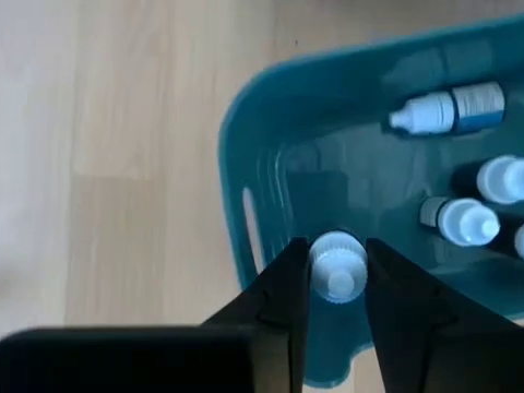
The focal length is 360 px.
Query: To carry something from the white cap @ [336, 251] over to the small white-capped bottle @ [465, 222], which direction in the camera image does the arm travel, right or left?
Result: right
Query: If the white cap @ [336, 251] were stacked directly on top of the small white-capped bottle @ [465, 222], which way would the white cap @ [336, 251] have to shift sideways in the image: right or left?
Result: right
